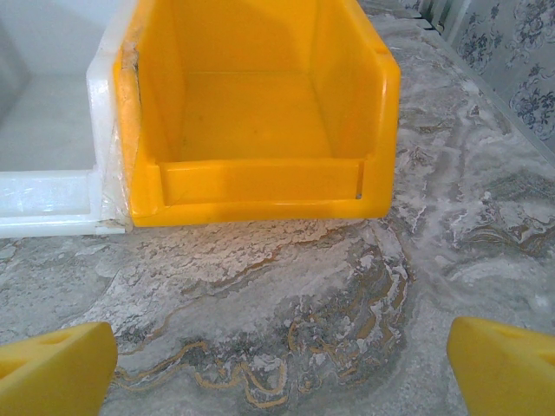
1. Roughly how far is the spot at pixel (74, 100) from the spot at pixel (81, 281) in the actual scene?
155 mm.
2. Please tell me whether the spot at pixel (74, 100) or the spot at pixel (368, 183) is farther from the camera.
The spot at pixel (74, 100).
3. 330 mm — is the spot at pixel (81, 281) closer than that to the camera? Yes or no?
Yes.
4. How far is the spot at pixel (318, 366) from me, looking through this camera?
144 mm.
